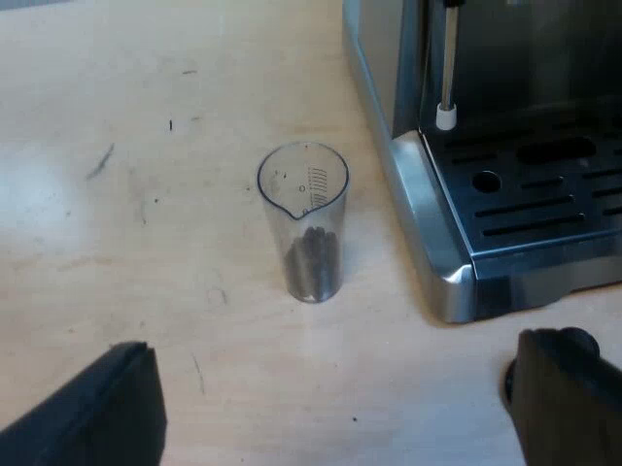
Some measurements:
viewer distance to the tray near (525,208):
38.0 cm.
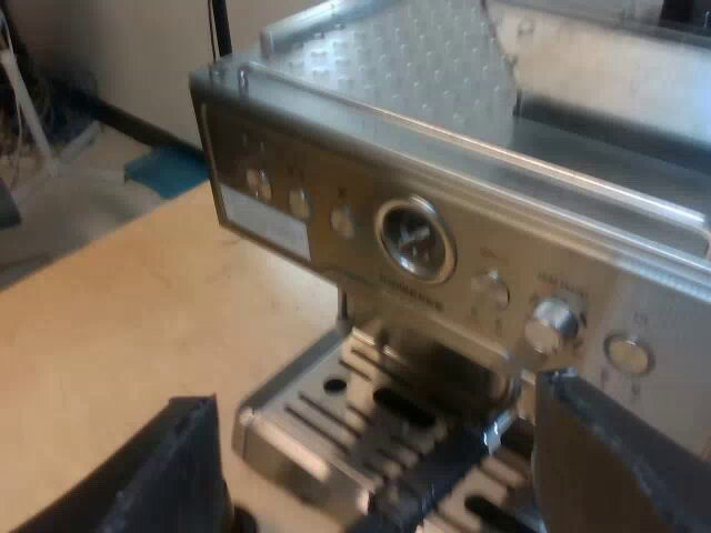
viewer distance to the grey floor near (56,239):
195.6 cm.
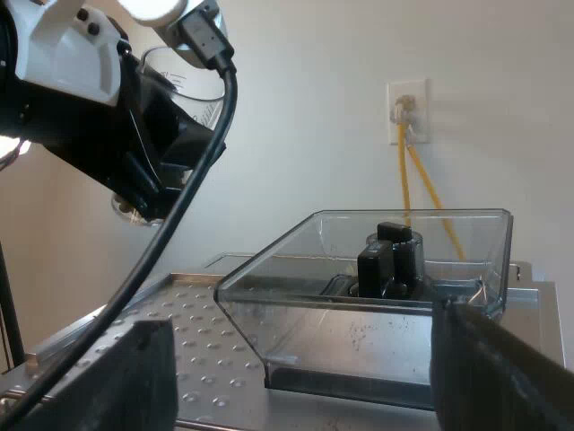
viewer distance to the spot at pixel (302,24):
109.4 cm.
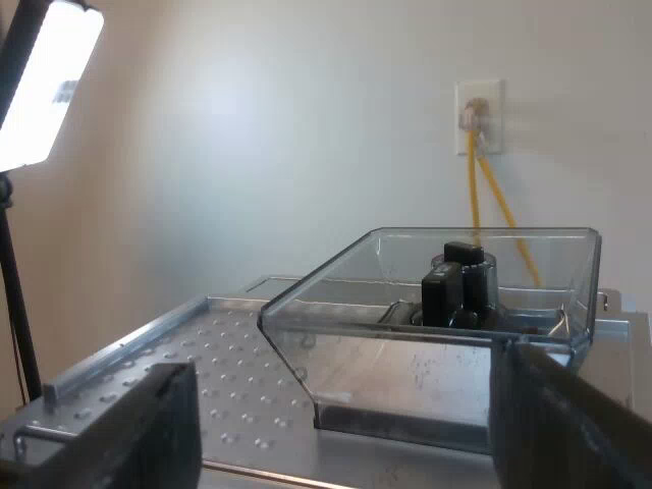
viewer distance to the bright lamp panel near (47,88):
104.7 cm.
